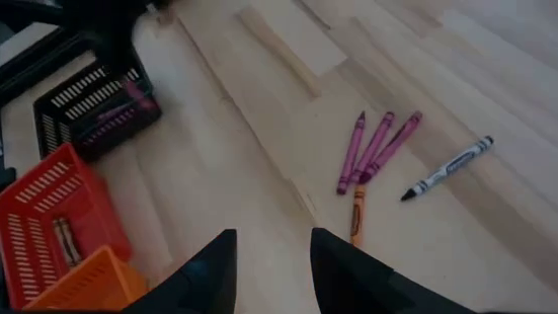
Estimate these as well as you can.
Operator: TCP to the orange basket near (102, 285), side/vertical/depth components? Use a full sentence.
Robot: Expressed in the hand's own frame, the displacement to the orange basket near (102, 285) is 14.7 cm left, 14.9 cm down and 16.9 cm forward.
Operator: Tell me which way, left or right, the TCP should go for the red basket near (60, 190). Use a full sentence.
Robot: Compared with the jaws, the red basket near (60, 190) is off to the left.
Operator: How far off are the gripper fingertips from the grey crayon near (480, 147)? Tell me briefly.
Robot: Distance from the fingertips to the grey crayon: 26.8 cm.
Operator: In which lateral direction, left or right, does the black basket near (71, 109) sit relative to the gripper? Use a full sentence.
Robot: Relative to my fingers, the black basket near (71, 109) is on my left.
Operator: Along the approach direction, how far is the red basket near (60, 190) past the fingertips? Use a full sentence.
Robot: The along-axis distance from the fingertips to the red basket near (60, 190) works out to 27.5 cm.
Operator: Quick check: fingertips to the black basket near (71, 109), along the approach axis, how far? Use a full sentence.
Robot: Ignoring sideways offset, the black basket near (71, 109) is ahead of the fingertips along the gripper's axis by 36.5 cm.
